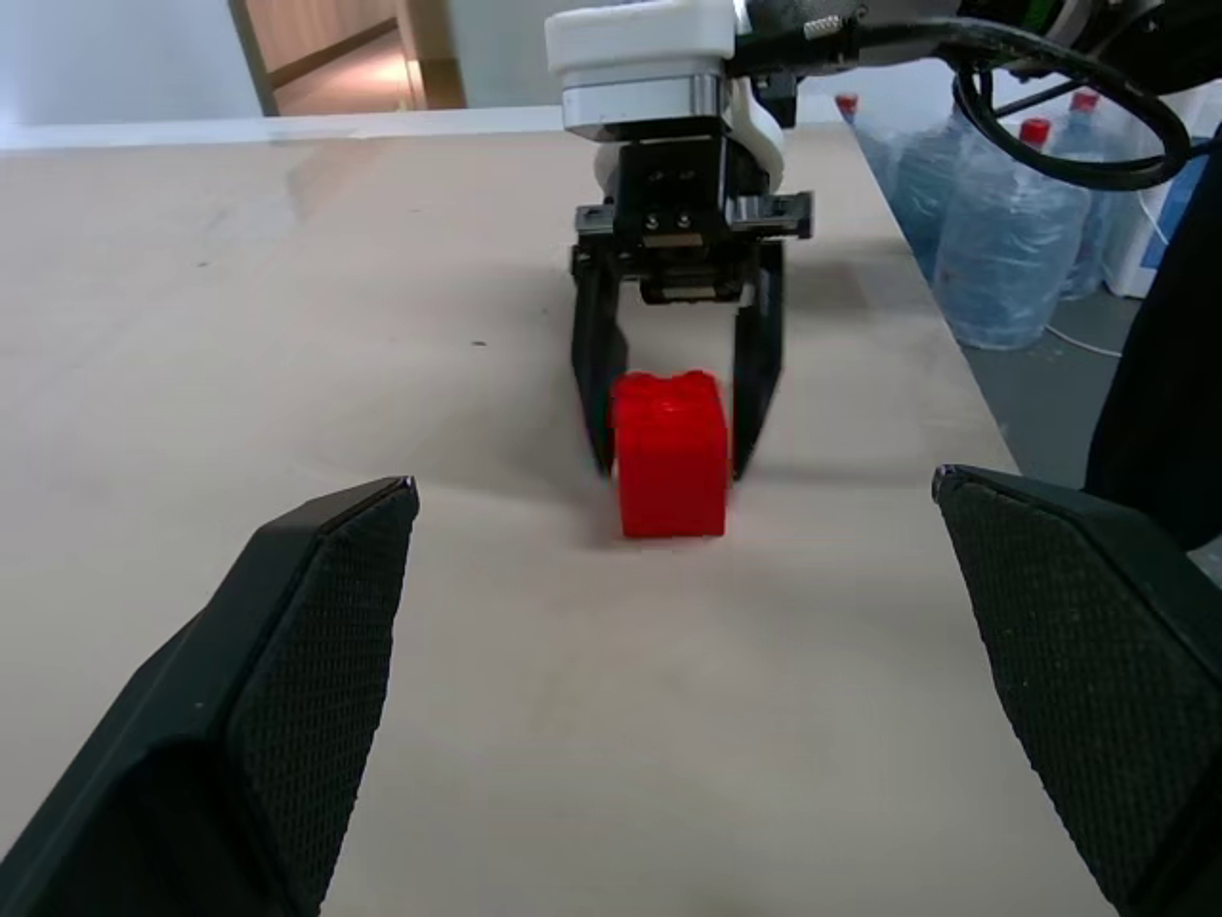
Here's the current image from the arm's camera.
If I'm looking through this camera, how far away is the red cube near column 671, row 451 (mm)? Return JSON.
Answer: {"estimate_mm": 210}
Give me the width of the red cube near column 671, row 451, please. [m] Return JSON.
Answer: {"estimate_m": 0.032}
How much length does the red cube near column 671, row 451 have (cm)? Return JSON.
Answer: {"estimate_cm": 4.9}
